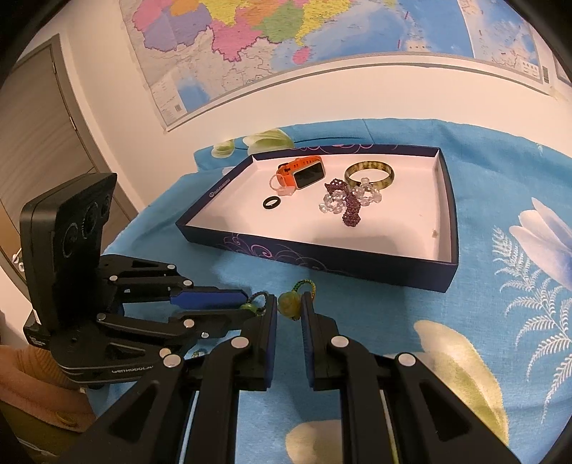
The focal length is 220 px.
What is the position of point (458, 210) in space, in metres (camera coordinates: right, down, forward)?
(0.170, -0.036, 0.166)

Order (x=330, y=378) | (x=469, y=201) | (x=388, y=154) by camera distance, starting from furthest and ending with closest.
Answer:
(x=388, y=154)
(x=469, y=201)
(x=330, y=378)

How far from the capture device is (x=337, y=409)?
9.8 centimetres

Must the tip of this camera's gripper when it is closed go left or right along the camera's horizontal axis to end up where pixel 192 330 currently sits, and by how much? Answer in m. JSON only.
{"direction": "left", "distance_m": 0.060}

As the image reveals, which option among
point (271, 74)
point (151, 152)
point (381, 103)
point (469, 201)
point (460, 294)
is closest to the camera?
point (460, 294)

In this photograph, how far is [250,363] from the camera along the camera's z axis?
0.072 metres

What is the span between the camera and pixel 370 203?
211 millimetres

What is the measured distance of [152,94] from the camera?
453mm

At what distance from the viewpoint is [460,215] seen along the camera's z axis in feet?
0.529

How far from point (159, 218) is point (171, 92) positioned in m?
0.376

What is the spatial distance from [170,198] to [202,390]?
467 mm

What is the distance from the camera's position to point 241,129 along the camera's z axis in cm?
43.7

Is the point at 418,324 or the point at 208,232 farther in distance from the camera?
the point at 208,232

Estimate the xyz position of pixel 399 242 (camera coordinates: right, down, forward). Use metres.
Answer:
(0.094, -0.004, 0.167)

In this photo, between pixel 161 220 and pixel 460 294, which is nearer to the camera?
pixel 460 294

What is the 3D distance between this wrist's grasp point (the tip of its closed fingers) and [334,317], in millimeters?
36

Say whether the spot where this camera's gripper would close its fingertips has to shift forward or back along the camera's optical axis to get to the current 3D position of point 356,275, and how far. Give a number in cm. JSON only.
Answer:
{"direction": "forward", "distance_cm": 2.7}

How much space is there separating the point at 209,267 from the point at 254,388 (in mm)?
172

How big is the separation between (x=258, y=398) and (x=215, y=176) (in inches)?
16.20

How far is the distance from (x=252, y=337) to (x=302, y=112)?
15.34 inches

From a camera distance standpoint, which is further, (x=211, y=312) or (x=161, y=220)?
(x=161, y=220)

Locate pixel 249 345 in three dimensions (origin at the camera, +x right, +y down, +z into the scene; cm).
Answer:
(-1.4, 3.8, 7.7)

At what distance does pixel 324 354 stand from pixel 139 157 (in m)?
1.067

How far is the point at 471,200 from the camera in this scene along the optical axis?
166 mm

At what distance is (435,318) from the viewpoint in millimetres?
114

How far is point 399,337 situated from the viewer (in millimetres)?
116

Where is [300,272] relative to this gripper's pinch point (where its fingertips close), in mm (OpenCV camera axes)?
(10, -15, 51)
